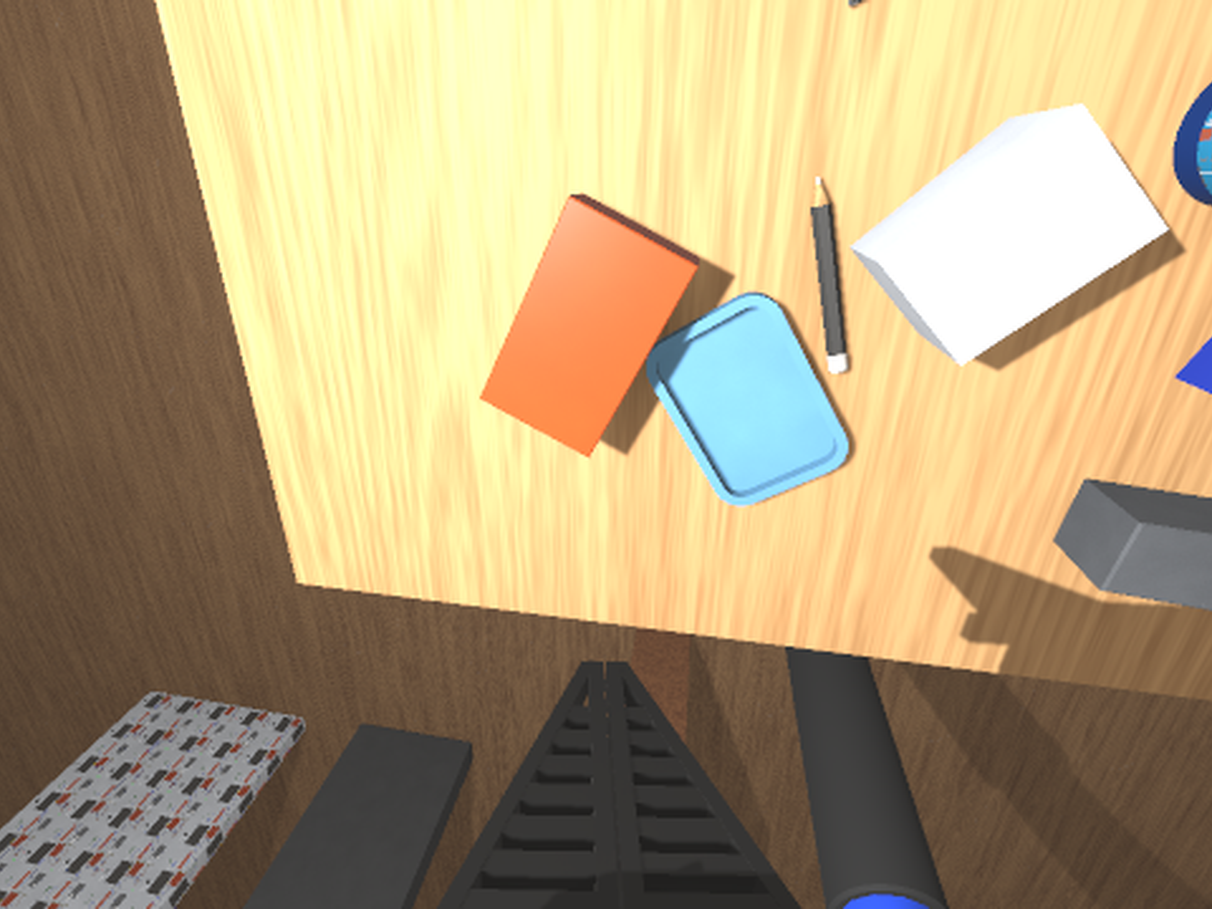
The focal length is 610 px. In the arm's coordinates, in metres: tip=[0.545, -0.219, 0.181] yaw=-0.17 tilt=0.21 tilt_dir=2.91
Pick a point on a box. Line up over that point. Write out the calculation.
Box: pixel (587, 321)
Going straight down, the gripper lands at: (669, 368)
Offset right in the image ≈ -0.042 m
Offset up in the image ≈ 0.030 m
Image right, in the arm's axes = (cos(yaw), sin(yaw)) = (cos(-0.17), sin(-0.17)) = (0.986, -0.169)
Image up, in the arm's axes = (-sin(yaw), cos(yaw)) = (0.169, 0.986)
Move = offset right * image right + offset up * image up = -0.042 * (0.986, -0.169) + 0.030 * (0.169, 0.986) = (-0.036, 0.037) m
New position = tip + move = (0.545, -0.219) + (-0.036, 0.037) = (0.509, -0.182) m
Distance to move = sqrt((-0.036)^2 + 0.037^2) = 0.052 m
Lined up before moving (within 0.02 m)? 0.052 >= 0.02, so no
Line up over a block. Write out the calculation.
Block: pixel (1008, 231)
Going straight down, the gripper lands at: (669, 368)
Offset right in the image ≈ 0.126 m
Offset up in the image ≈ 0.083 m
Image right, in the arm's axes = (cos(yaw), sin(yaw)) = (cos(-0.17), sin(-0.17)) = (0.986, -0.169)
Image up, in the arm's axes = (-sin(yaw), cos(yaw)) = (0.169, 0.986)
Move = offset right * image right + offset up * image up = 0.126 * (0.986, -0.169) + 0.083 * (0.169, 0.986) = (0.138, 0.061) m
New position = tip + move = (0.545, -0.219) + (0.138, 0.061) = (0.683, -0.158) m
Distance to move = sqrt(0.138^2 + 0.061^2) = 0.151 m
Lined up before moving (within 0.02 m)? 0.151 >= 0.02, so no
